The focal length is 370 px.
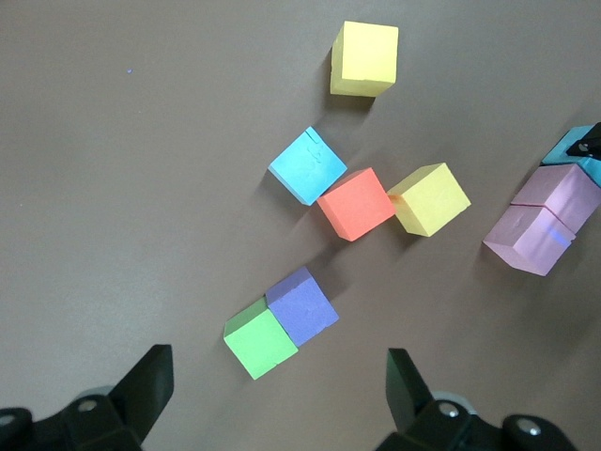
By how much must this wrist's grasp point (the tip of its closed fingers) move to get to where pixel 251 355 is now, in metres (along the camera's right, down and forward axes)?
(-0.047, 0.076, 0.235)

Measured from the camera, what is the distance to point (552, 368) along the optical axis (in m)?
0.522

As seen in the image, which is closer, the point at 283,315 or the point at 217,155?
the point at 283,315

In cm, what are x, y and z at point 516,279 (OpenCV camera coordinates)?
(29.5, 6.9, 50.1)

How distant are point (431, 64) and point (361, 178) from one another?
193mm

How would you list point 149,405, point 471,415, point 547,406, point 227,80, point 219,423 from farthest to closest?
point 547,406 > point 219,423 > point 227,80 > point 149,405 > point 471,415

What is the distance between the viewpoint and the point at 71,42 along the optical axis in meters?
0.401

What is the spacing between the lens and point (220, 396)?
1.509 feet

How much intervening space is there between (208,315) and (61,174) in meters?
0.234

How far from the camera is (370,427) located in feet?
1.612

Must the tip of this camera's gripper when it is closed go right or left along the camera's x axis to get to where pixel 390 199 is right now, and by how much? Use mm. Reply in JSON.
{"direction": "right", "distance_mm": 117}

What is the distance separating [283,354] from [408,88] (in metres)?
0.357

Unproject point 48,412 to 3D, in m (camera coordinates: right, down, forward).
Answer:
(-0.306, 0.219, 0.433)

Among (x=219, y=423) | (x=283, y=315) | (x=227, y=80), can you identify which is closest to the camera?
(x=283, y=315)

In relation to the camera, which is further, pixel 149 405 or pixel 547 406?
pixel 547 406

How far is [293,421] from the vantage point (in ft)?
1.561

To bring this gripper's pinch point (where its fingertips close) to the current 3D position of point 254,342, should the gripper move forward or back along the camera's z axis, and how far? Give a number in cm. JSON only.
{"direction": "forward", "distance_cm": 23.4}

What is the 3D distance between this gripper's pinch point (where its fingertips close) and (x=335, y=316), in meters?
0.250

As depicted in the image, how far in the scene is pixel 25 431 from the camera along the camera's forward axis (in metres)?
0.099

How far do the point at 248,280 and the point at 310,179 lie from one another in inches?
5.94

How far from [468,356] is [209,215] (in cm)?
39.7

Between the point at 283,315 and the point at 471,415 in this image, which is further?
the point at 283,315

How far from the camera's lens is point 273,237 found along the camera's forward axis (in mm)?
451

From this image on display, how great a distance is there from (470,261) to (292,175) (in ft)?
0.905

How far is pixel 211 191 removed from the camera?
17.18 inches

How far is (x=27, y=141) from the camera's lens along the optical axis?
40.4cm

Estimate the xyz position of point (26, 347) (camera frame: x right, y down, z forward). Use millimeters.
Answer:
(-324, 138, 423)
